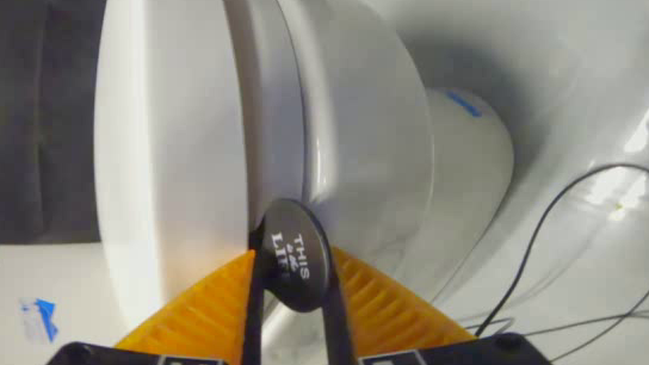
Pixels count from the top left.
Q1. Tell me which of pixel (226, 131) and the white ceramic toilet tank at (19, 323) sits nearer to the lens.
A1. Pixel (226, 131).

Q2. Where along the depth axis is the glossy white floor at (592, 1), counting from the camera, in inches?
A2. ~13.7 in.

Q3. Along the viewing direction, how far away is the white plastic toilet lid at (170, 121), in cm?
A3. ~12.3 cm.

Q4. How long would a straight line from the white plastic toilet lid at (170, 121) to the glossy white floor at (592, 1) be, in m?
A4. ~0.510 m.

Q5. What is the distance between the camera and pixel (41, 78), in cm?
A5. ~67.6 cm.

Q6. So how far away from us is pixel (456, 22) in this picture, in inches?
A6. ~20.3 in.

